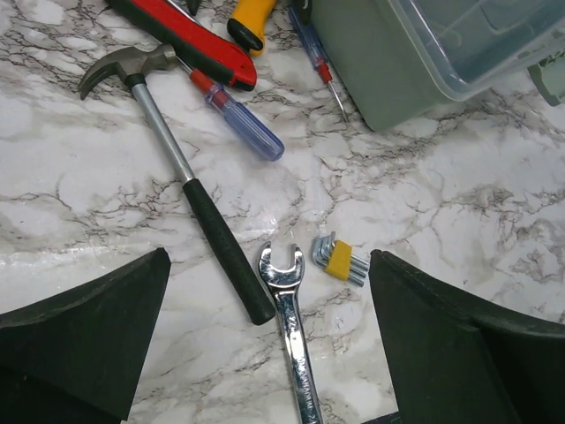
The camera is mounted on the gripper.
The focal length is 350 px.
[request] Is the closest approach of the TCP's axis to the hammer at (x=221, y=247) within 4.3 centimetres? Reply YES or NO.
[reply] NO
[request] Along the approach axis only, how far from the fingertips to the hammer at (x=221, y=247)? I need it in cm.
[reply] 7.4 centimetres
